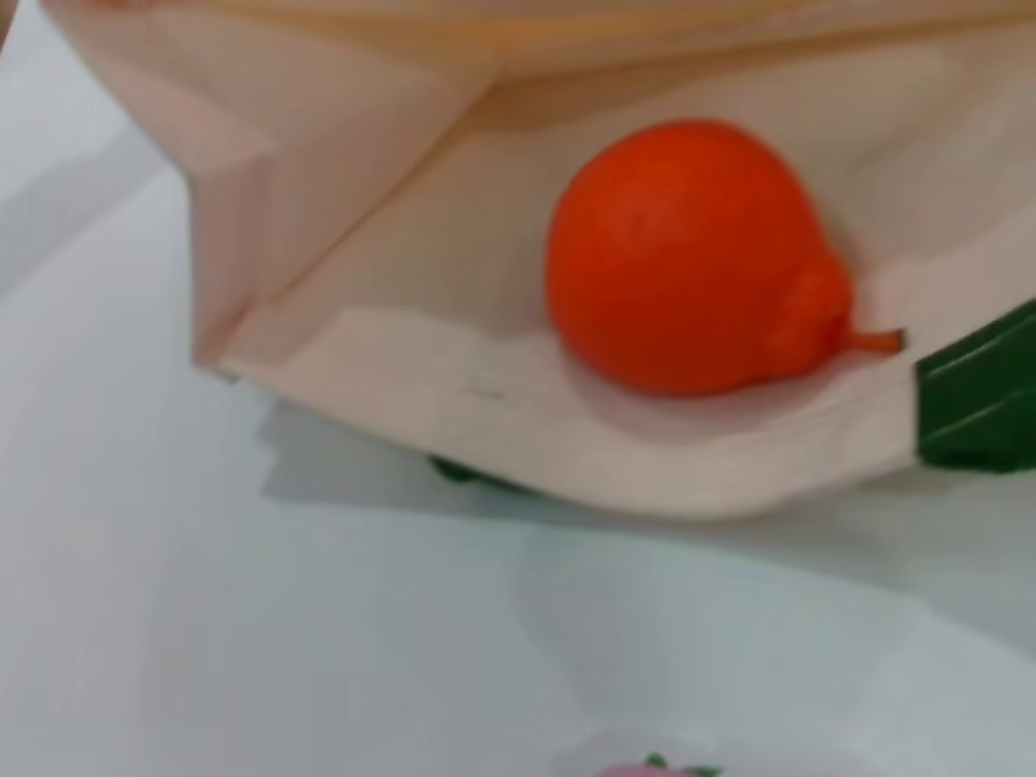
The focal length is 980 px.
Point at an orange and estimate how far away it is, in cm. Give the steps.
Position in the image: (695, 261)
Edge pixels: (546, 298), (820, 227)
Span in pixels = √((820 - 546)² + (298 - 227)²) = 283 px
Actual span ≈ 8.1 cm
Depth = focal length × actual span / span in pixels = 980 × 8.1 / 283 = 28.0 cm
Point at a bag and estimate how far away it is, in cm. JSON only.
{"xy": [326, 146], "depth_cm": 32.5}
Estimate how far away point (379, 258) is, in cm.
35.8
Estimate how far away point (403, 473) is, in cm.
30.8
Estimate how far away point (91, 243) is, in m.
0.428
